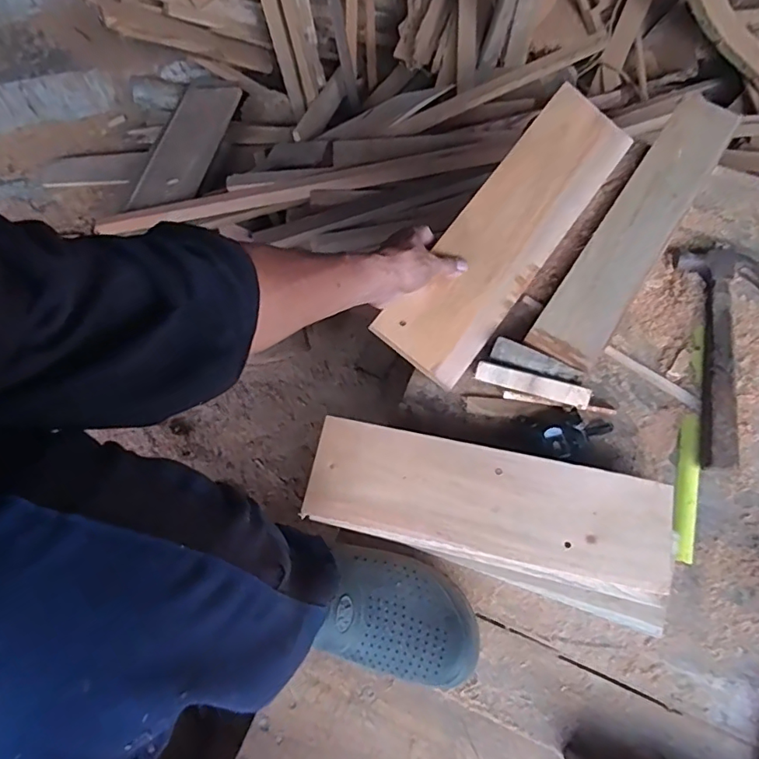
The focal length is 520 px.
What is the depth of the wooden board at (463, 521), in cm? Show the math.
Endpoints: (312, 467), (671, 547)
True span ≈ 35.9 cm
Apparent span = sqrt((671 - 312)^2 + (547 - 467)^2) = 368 px
Distance = focal length * true span / apparent span = 520 * 35.9 / 368 = 50.7 cm
